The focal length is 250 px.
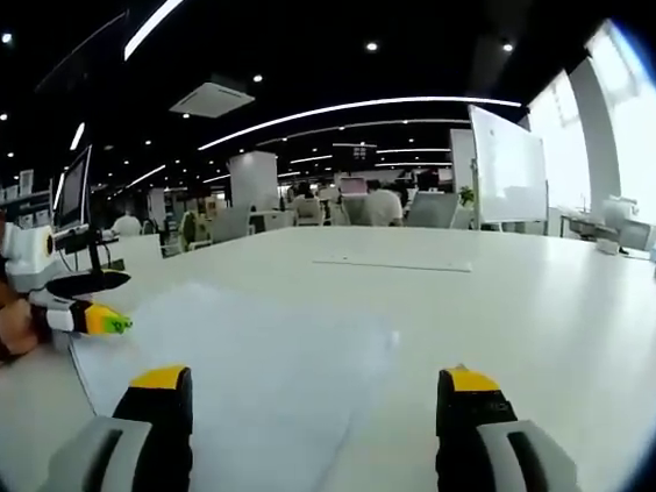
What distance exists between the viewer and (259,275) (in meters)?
0.41

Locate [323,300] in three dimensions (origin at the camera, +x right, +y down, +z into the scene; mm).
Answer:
(-5, 66, 290)

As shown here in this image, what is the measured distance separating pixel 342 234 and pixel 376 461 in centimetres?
77.2

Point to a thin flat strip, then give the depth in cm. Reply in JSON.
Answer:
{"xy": [391, 263], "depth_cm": 43.9}

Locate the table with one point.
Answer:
[547,318]

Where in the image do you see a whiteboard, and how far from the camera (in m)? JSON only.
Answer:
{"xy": [507, 166], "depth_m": 1.035}

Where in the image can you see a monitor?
(71, 190)

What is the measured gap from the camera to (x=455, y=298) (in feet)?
0.88

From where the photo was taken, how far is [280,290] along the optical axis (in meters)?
0.33

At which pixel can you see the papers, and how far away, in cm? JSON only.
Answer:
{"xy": [243, 353], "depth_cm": 17.9}

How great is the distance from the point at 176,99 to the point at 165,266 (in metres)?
3.31

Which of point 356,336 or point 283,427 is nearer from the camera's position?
point 283,427

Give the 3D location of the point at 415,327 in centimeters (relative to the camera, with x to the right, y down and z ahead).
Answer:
(8.4, 7.5, 21.2)

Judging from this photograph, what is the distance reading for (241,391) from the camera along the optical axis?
13.3 centimetres

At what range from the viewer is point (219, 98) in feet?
8.81

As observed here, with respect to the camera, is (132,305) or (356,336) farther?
(132,305)

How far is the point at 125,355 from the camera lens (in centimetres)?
15.0

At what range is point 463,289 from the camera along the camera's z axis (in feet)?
0.97

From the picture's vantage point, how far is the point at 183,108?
2.66 meters

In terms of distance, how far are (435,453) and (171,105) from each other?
3.89 metres

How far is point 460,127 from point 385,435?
20.285ft

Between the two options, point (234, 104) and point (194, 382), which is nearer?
point (194, 382)
